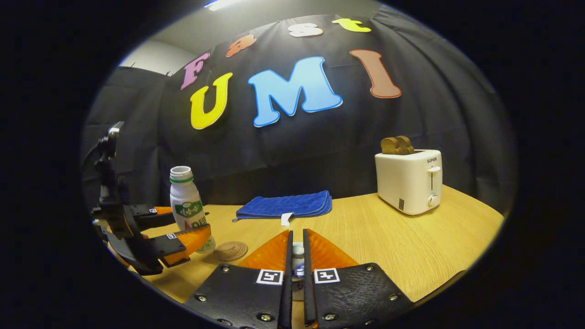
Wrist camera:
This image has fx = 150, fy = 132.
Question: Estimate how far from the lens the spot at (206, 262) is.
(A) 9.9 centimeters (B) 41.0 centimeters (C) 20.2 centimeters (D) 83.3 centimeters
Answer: (C)

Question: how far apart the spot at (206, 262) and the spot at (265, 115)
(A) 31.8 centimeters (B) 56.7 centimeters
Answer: (B)

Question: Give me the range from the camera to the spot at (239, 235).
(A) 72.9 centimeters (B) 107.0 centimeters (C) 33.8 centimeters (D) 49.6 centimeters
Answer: (C)

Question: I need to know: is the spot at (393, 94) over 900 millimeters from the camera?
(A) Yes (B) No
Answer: (B)

